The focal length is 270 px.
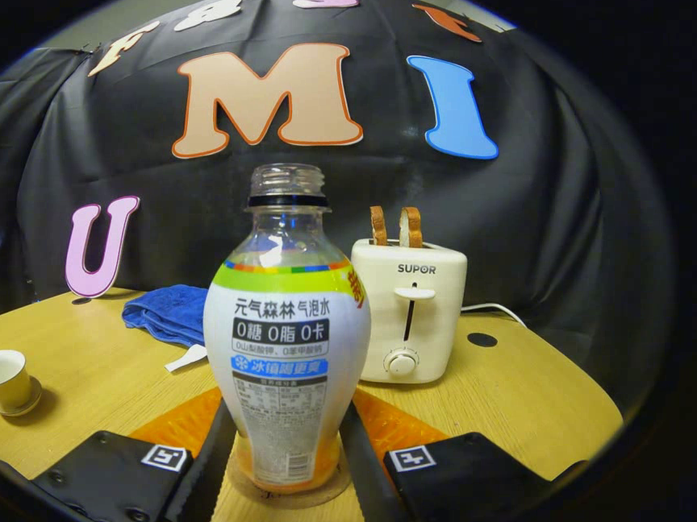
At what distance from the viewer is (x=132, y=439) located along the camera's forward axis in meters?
0.04

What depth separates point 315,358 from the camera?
0.239ft

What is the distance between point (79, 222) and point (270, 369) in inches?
34.49

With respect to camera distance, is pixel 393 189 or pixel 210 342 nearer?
pixel 210 342

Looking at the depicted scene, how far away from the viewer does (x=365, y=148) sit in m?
0.46

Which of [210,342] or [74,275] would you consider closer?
[210,342]

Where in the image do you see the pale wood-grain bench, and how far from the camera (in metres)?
(98, 384), 0.167 metres

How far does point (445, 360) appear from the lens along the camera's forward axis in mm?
277

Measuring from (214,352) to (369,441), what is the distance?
73 millimetres

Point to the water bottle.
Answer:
[289,335]

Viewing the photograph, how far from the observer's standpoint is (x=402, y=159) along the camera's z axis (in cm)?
46.6

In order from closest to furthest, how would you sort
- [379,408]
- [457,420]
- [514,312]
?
[379,408], [457,420], [514,312]

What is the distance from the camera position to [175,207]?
484 millimetres

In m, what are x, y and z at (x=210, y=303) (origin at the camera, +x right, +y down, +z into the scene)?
(-0.046, 0.016, 0.077)

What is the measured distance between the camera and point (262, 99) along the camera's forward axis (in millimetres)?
400

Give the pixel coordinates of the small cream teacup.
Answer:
[3, 378]

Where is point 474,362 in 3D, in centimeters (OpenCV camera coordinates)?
(20.0, 16.5, 33.4)

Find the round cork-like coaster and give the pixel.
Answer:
(292,490)

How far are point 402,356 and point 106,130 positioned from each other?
0.93 m

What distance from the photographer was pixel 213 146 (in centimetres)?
42.2

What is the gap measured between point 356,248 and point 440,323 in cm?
13.1
